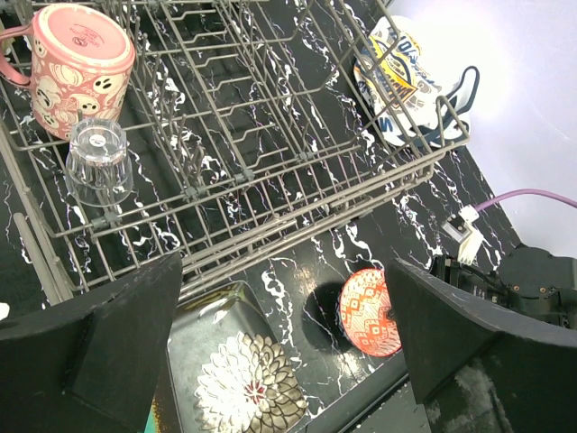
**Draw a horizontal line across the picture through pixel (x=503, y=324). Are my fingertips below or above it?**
above

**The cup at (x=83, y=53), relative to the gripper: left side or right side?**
left

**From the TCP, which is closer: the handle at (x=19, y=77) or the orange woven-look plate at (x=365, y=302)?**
orange woven-look plate

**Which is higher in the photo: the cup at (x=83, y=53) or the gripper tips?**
the cup at (x=83, y=53)

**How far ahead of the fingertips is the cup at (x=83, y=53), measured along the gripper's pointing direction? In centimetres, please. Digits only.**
24.3

